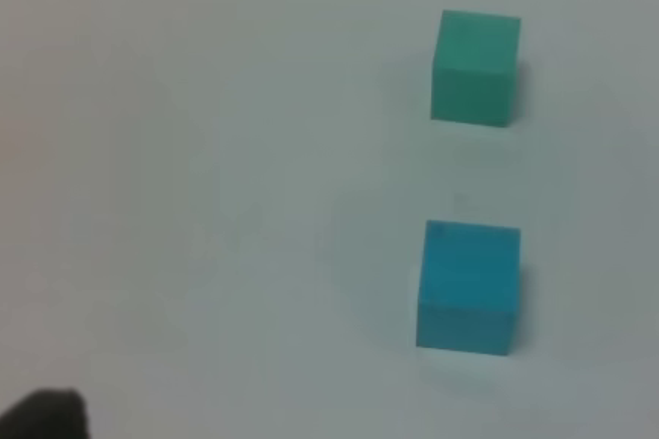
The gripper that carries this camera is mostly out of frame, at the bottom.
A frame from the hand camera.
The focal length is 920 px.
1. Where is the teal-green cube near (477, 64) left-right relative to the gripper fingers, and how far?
right: 5.4 centimeters
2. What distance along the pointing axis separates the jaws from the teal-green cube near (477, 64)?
35.3 centimeters
